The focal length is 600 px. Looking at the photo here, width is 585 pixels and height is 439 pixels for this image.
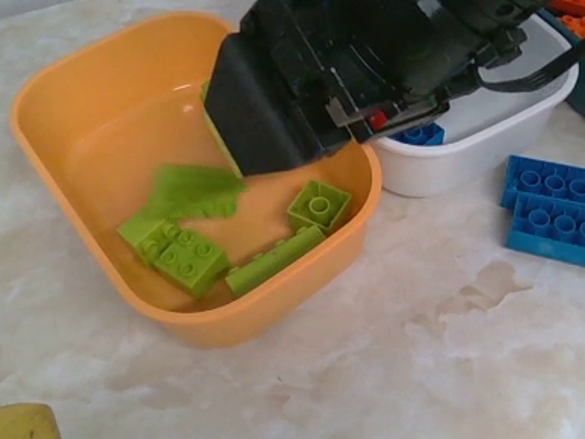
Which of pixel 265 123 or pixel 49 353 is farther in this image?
pixel 49 353

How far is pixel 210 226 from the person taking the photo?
1.342 feet

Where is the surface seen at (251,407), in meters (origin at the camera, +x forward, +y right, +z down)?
(0.337, -0.022, 0.106)

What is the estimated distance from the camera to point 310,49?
21.5 centimetres

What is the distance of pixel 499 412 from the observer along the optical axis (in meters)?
0.317

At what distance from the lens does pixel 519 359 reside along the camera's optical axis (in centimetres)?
33.3

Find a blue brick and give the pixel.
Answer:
(419, 132)

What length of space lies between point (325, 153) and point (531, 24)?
255mm

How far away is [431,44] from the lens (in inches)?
8.17

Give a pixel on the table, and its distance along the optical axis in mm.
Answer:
(334, 429), 324 mm

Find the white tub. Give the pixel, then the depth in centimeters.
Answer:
(469, 164), 37.5 centimeters

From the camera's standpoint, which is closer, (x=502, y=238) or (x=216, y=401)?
(x=216, y=401)

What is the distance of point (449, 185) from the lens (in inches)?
15.43

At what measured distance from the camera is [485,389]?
326 mm

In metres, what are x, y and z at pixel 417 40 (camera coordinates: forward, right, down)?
(0.209, 0.045, -0.064)

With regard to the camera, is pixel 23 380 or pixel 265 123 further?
pixel 23 380

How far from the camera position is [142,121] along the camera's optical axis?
0.470m

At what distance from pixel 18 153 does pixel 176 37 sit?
0.491 ft

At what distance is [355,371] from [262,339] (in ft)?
0.196

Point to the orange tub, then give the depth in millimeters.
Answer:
(108, 111), 463 millimeters

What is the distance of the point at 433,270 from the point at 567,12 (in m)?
0.280
